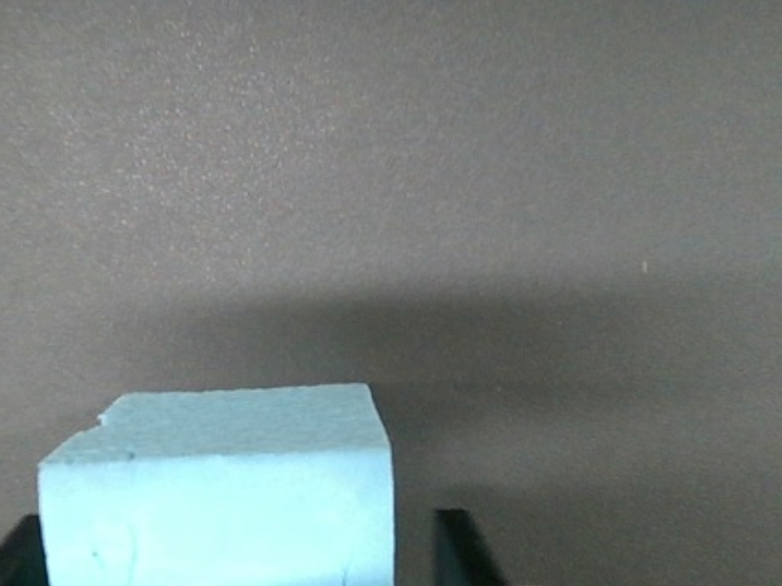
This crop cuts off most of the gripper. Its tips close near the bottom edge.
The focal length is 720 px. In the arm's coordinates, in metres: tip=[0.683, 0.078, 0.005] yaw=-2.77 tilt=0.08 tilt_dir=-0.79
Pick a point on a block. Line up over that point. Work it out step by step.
Block: at (224, 553)
Spot straight below the gripper: (251, 565)
Error right in the image ≈ 0.002 m
Error up in the image ≈ 0.024 m
Image right, in the arm's axes = (cos(yaw), sin(yaw)) = (cos(-2.77), sin(-2.77)) = (-0.932, -0.363)
Image up, in the arm's axes = (-sin(yaw), cos(yaw)) = (0.363, -0.932)
Move = error right × image right + error up × image up = 0.002 × (-0.932, -0.363) + 0.024 × (0.363, -0.932) = (0.007, -0.023) m
New position = tip + move = (0.683, 0.078) + (0.007, -0.023) = (0.690, 0.055) m
Length of the move = √(0.007² + (-0.023)²) = 0.024 m
Lined up already (within 0.02 m)? 0.024 ≥ 0.02, so no
